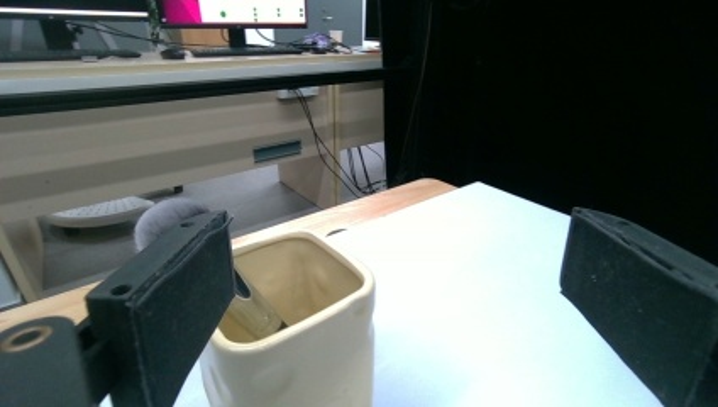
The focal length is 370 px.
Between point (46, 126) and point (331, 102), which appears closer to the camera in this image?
point (46, 126)

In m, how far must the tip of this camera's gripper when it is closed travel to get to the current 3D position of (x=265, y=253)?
0.13

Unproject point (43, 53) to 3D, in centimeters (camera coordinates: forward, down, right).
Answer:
(120.1, -49.3, -104.2)

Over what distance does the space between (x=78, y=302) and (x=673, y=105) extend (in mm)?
1157

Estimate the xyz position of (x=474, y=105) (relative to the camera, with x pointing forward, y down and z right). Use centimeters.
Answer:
(140.5, -37.2, 44.1)

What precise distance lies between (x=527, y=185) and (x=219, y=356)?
4.326 ft

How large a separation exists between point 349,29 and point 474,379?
3393mm

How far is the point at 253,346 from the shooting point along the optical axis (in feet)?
0.48

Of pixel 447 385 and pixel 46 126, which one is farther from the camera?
pixel 46 126

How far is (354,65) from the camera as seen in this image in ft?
4.36

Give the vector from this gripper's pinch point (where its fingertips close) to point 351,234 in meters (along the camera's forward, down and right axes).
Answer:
(0.324, 0.030, -0.020)

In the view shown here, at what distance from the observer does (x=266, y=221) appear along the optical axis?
1761mm

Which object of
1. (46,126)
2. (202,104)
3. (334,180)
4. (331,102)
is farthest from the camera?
(334,180)

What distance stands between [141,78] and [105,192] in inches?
15.77

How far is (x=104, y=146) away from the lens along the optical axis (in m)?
1.14

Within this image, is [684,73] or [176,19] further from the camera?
[176,19]

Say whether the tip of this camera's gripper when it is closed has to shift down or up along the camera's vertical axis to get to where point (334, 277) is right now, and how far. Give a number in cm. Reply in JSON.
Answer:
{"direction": "down", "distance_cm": 3.6}

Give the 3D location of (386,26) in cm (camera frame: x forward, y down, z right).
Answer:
(124.4, -60.1, 9.2)

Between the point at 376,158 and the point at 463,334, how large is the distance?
5.954 feet

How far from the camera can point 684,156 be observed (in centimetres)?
84.6

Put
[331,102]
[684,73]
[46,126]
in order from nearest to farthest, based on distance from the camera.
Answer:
[684,73] → [46,126] → [331,102]

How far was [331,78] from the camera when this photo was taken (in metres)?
1.21

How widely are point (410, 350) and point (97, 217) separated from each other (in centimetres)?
169.5

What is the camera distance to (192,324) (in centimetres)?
7.5

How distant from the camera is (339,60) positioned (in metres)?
1.40

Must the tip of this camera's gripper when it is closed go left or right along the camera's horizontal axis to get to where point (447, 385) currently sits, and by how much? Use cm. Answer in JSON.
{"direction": "right", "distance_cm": 5.1}

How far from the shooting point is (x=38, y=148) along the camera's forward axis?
104.8 centimetres
